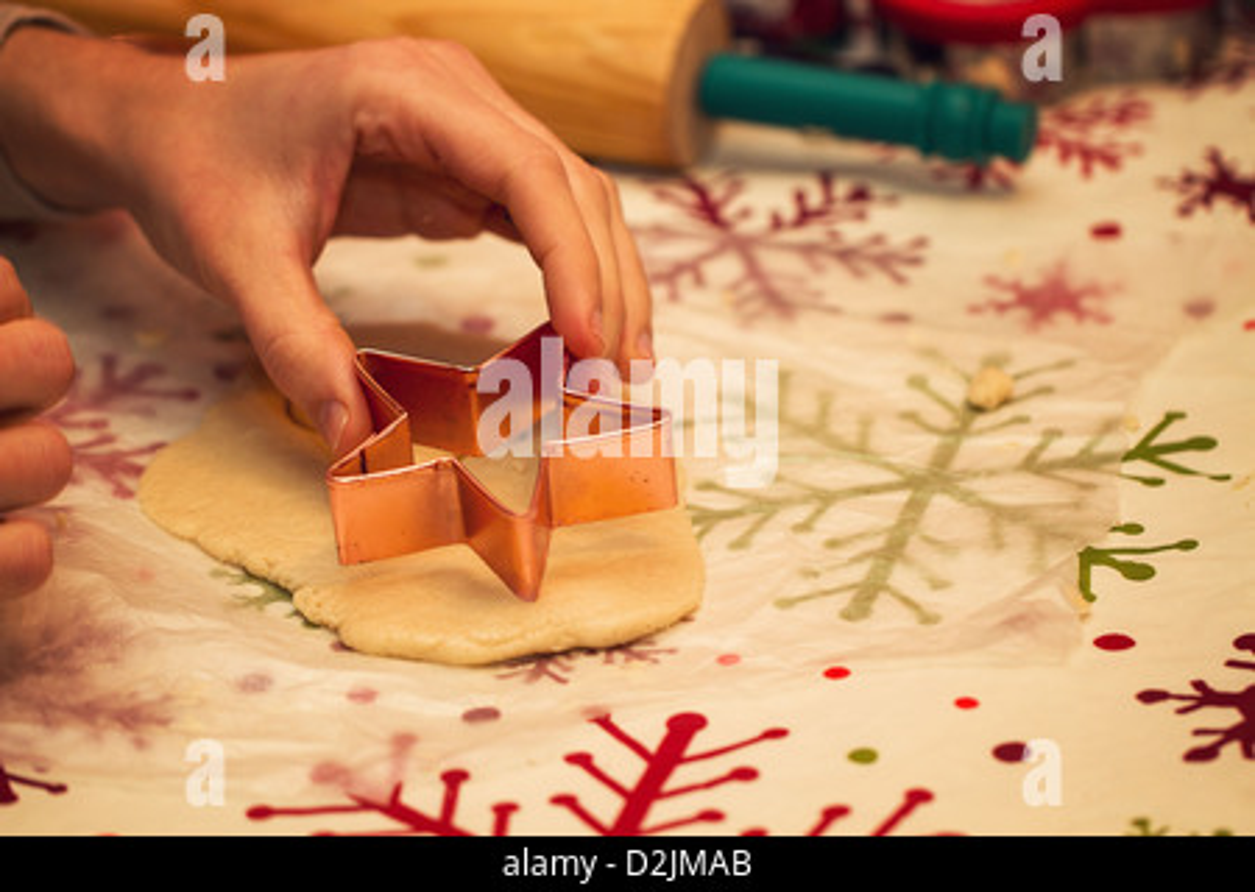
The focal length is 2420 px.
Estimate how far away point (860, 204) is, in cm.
74.1
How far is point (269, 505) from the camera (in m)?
0.588
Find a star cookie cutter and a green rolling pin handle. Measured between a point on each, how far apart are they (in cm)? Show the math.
Star cookie cutter: at (455, 497), depth ≈ 54.5 cm
Green rolling pin handle: at (868, 107), depth ≈ 73.9 cm
Gap across the image ≈ 16.0 cm
Depth gap = 73.9 - 54.5 = 19.4 cm
Straight-line distance = √(gap across the image² + depth gap²) = √(16.0² + 19.4²) = 25.1 cm
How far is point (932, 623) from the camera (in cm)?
54.8
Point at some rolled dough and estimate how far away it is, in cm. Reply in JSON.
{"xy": [419, 592], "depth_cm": 55.3}
